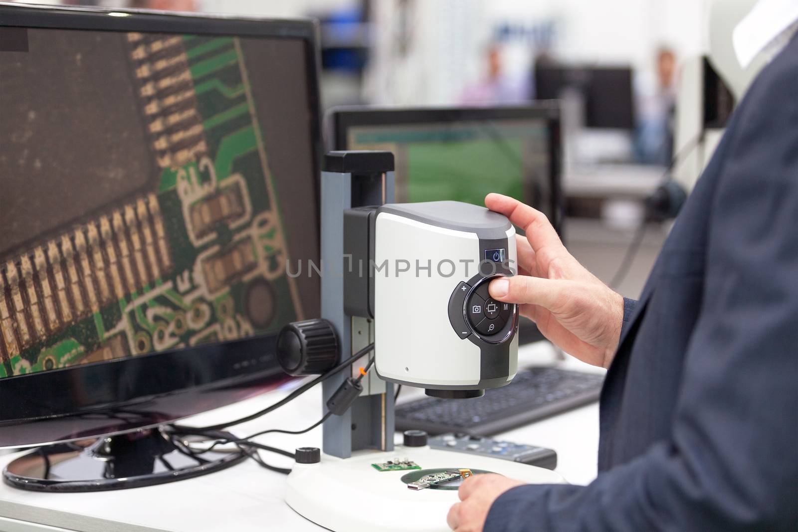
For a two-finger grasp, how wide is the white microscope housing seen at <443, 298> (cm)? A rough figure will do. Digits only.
16

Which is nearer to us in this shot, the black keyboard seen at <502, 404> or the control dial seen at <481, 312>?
control dial

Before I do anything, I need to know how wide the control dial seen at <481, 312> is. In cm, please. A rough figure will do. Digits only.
7

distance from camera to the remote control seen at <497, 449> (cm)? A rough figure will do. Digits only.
171

